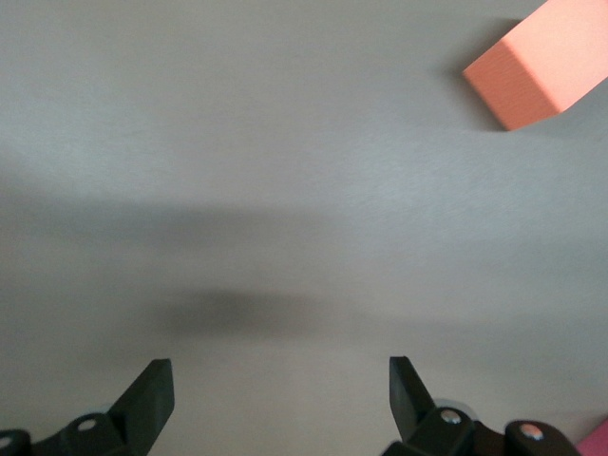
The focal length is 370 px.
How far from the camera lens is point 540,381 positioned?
297 millimetres

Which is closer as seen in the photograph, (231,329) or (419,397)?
(419,397)

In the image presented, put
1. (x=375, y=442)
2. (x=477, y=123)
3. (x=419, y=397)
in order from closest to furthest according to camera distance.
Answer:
(x=419, y=397) < (x=477, y=123) < (x=375, y=442)

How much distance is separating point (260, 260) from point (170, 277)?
0.07 meters

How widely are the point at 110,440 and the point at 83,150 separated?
26.3cm

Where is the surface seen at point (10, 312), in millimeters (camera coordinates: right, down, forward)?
(-245, 68, 302)

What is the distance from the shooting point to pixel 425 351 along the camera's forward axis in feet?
0.97

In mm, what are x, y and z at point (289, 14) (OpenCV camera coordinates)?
(-13, -165, 281)

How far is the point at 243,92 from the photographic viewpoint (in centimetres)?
28.6

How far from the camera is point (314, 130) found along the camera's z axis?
28.7 centimetres

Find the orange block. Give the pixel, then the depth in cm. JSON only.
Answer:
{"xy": [541, 66], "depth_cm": 22.3}

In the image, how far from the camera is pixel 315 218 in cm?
29.1

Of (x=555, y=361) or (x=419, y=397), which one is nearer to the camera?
(x=419, y=397)

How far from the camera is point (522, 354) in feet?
0.97

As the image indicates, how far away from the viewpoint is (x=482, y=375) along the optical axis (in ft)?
0.98

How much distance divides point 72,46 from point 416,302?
0.34 metres

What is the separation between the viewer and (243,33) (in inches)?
11.13

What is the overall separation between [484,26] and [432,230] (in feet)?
0.53
